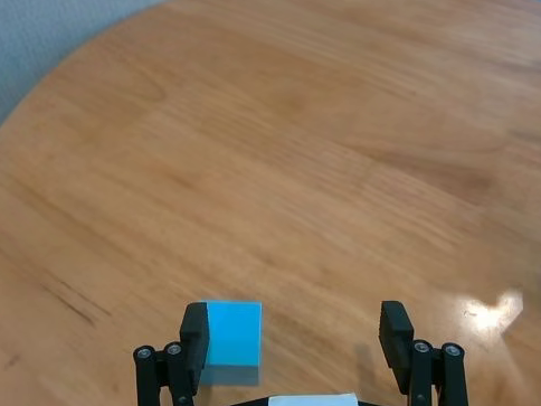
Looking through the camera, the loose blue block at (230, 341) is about 19 cm away.
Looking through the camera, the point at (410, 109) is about 34 cm away.
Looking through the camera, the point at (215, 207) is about 28 cm away.
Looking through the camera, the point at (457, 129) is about 33 cm away.
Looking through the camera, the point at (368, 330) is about 23 cm away.
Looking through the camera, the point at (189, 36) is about 40 cm away.
